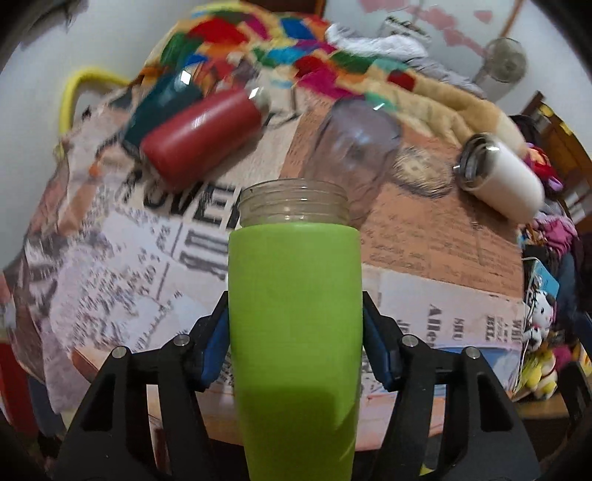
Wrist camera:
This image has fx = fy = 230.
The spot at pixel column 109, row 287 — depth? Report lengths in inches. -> 5.7 in
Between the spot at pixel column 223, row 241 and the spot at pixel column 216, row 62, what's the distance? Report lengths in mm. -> 403 mm
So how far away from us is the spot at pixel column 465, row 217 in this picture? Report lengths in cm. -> 21.8 cm
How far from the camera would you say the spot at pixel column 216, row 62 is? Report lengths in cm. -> 33.4 cm
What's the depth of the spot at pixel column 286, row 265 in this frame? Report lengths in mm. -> 81 mm
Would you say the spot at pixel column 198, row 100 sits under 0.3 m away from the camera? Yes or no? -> Yes
